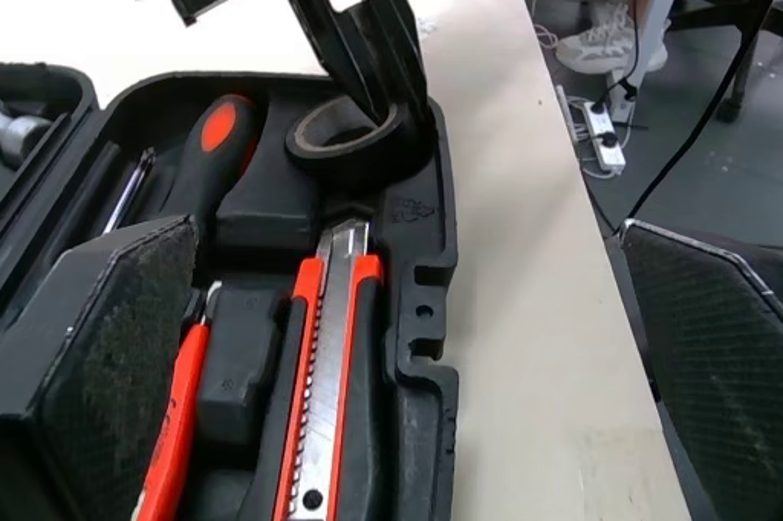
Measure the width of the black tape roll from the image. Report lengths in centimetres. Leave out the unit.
4.3
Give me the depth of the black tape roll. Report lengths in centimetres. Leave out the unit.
21.9
